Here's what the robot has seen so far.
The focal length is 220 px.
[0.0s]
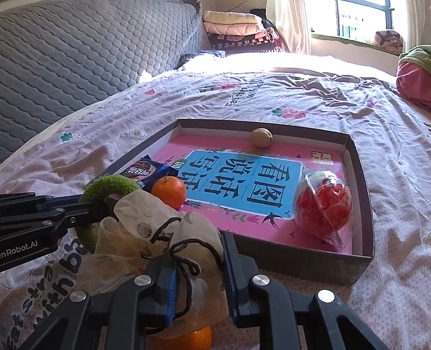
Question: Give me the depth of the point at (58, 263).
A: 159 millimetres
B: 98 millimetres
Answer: A

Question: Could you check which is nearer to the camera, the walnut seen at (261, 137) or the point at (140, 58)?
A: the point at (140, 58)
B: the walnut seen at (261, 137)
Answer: B

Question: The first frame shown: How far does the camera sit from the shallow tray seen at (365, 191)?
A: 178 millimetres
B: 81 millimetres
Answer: A

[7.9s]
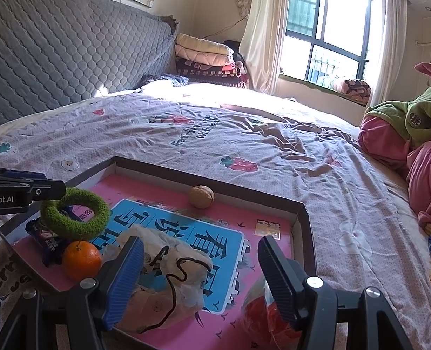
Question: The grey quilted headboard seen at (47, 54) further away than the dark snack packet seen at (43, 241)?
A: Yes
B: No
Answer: A

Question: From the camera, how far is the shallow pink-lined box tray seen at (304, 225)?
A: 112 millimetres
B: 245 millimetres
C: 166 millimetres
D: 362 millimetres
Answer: B

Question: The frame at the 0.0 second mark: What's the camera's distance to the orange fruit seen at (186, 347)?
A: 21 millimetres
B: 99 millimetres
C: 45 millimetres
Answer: B

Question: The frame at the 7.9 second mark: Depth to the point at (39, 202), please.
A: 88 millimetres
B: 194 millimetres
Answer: B

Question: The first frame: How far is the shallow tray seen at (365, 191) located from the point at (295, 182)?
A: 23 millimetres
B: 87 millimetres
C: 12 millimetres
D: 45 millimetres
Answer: B

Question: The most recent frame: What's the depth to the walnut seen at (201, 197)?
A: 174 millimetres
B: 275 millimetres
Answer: B

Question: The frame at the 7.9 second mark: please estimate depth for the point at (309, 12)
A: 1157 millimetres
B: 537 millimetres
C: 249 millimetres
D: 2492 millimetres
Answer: D

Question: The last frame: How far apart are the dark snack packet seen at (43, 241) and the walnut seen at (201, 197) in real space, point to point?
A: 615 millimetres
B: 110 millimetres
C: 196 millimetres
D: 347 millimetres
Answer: C

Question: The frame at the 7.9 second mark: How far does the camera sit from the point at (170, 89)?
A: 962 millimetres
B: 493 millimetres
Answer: A

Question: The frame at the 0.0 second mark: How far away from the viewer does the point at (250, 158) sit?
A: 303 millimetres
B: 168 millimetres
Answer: A

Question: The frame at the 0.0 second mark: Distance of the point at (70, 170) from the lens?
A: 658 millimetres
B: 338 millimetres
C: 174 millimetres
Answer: B

